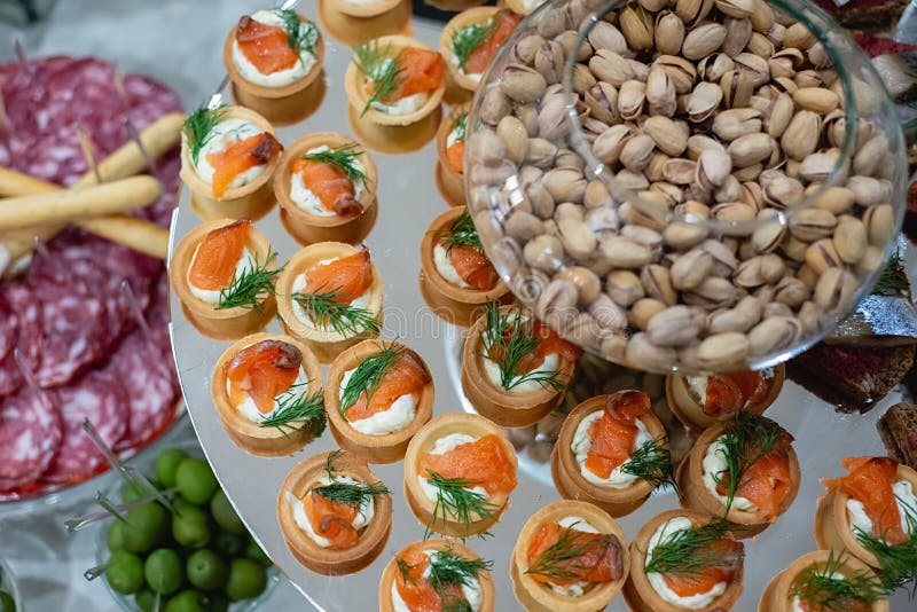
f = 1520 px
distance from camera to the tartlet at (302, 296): 55.2 cm.
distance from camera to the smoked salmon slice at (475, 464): 52.2 cm.
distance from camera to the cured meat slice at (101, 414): 63.4 cm.
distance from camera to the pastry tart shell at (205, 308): 55.9 cm.
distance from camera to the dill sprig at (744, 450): 52.4 cm.
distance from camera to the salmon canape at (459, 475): 52.3 cm.
